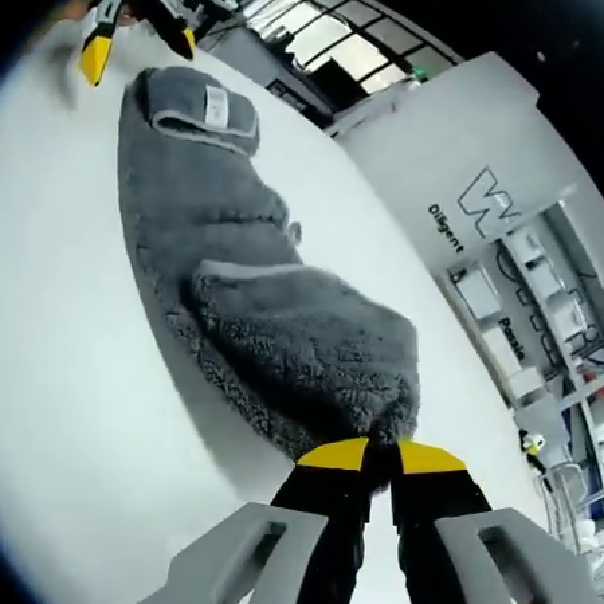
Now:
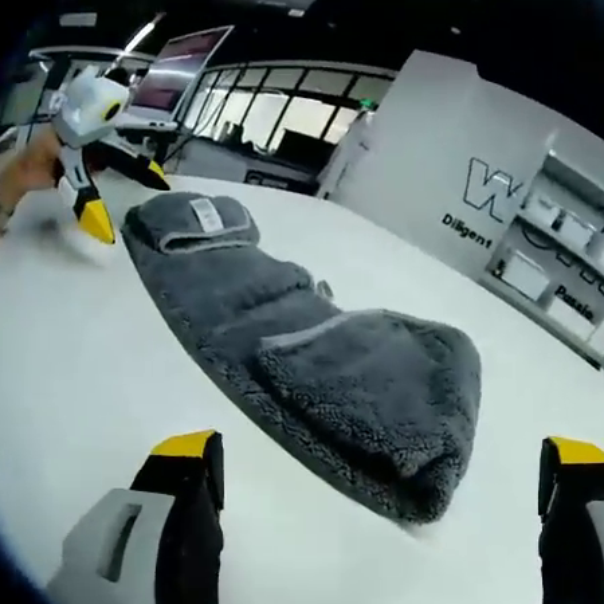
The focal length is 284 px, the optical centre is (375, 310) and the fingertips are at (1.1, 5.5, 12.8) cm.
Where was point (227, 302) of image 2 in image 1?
[189, 208]
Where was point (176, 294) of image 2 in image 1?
[142, 179]
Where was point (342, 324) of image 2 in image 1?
[295, 273]
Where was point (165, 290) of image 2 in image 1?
[133, 170]
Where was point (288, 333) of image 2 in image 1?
[237, 265]
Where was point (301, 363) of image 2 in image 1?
[237, 298]
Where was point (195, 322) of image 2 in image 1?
[146, 218]
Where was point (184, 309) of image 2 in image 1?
[143, 199]
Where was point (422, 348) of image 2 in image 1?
[366, 322]
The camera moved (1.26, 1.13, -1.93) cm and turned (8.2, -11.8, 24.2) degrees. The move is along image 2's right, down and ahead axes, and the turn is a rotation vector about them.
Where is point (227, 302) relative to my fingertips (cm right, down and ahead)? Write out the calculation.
In image 1: (189, 208)
Lens distortion: too large to triangulate
Depth by eye ≈ 22.0 cm
Right of the camera ≈ -12.7 cm
Down from the camera ≈ -0.6 cm
Offset = (right, down, depth) − fingertips = (-12.7, -0.6, 22.0) − (1.1, 5.5, 12.8) = (-13.8, -6.1, 9.2) cm
Would closing now pinch that exact spot? no
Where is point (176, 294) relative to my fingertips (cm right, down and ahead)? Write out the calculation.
In image 1: (142, 179)
Lens distortion: too large to triangulate
Depth by eye ≈ 19.4 cm
Right of the camera ≈ -16.6 cm
Down from the camera ≈ -1.3 cm
Offset = (right, down, depth) − fingertips = (-16.6, -1.3, 19.4) − (1.1, 5.5, 12.8) = (-17.7, -6.8, 6.6) cm
Would closing now pinch that exact spot? no
